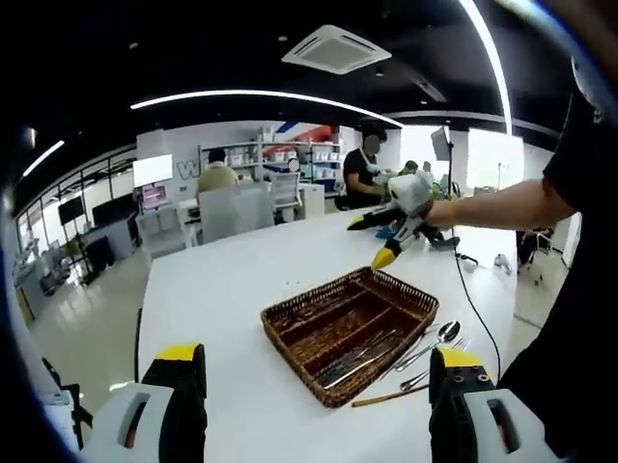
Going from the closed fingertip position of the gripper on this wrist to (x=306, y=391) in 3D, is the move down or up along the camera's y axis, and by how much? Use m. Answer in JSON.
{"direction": "down", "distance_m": 0.192}

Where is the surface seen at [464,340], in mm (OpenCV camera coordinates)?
(336, 210, 355)

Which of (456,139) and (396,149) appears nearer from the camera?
(456,139)

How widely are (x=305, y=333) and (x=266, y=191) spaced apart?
1069 millimetres

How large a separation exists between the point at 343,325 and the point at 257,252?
527 millimetres

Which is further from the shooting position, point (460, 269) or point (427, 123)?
point (427, 123)

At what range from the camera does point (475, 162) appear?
3599mm

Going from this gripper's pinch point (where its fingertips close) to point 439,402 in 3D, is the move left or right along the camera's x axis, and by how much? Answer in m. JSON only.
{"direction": "right", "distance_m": 0.051}

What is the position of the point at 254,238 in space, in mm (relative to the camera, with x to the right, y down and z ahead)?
(-329, -61, 974)

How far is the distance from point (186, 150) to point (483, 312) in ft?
16.446

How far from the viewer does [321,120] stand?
4530 millimetres

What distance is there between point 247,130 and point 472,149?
5466 millimetres

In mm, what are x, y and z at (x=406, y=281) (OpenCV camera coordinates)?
(270, 96, 605)

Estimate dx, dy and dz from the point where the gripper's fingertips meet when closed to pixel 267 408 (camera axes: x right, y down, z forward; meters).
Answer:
(-0.084, 0.208, 0.129)

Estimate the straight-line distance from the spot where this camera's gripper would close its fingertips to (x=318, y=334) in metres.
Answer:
0.319

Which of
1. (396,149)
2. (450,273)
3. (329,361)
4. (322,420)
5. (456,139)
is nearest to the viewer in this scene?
(322,420)

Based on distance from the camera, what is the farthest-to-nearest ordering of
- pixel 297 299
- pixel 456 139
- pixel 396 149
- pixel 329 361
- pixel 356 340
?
pixel 396 149 > pixel 456 139 > pixel 297 299 > pixel 356 340 > pixel 329 361

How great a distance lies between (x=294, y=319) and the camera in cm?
45.2

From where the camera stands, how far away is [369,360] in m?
0.346

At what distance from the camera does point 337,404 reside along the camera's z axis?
0.257 meters

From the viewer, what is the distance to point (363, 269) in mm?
595

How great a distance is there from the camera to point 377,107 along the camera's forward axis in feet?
13.474

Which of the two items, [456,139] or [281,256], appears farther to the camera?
[456,139]

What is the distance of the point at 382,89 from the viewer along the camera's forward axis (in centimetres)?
310.7

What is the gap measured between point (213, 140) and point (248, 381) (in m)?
4.777

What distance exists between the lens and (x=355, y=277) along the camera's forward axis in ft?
1.903

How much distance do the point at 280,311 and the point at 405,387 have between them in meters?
0.315
